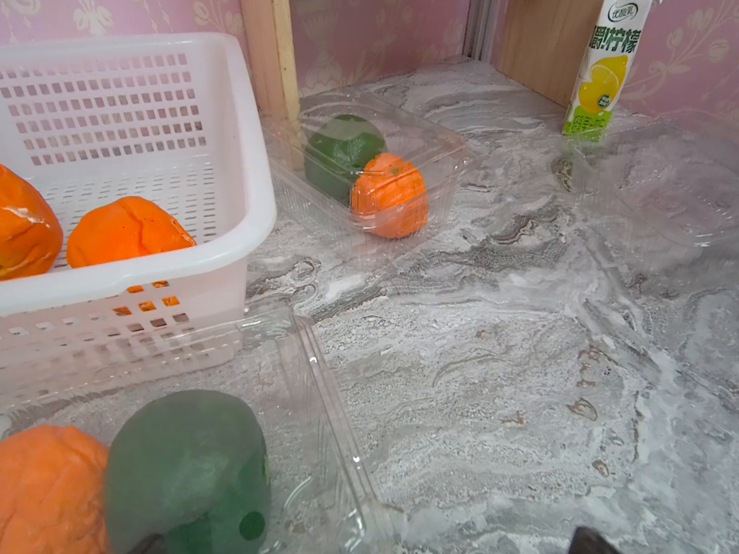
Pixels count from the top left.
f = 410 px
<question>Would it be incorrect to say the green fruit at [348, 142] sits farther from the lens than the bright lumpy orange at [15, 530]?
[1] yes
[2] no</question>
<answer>2</answer>
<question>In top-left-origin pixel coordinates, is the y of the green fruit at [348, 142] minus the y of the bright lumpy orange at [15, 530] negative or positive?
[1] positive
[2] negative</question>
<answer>2</answer>
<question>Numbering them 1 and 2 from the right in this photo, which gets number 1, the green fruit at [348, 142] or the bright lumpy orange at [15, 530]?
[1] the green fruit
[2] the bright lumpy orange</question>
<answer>1</answer>
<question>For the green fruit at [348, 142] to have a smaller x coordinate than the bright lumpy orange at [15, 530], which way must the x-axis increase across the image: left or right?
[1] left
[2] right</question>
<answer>1</answer>
